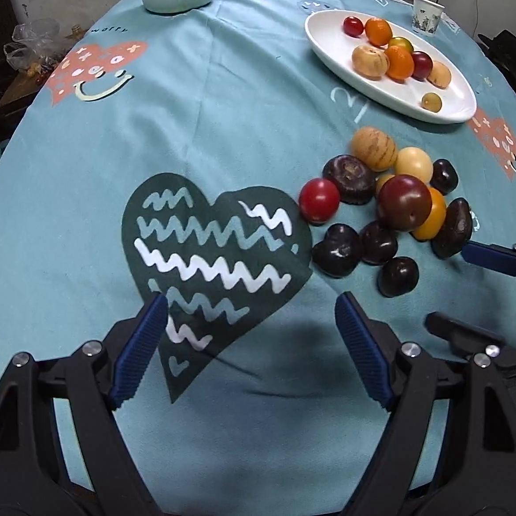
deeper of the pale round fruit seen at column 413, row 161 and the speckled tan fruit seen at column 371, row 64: speckled tan fruit
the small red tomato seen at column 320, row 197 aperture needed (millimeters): 32
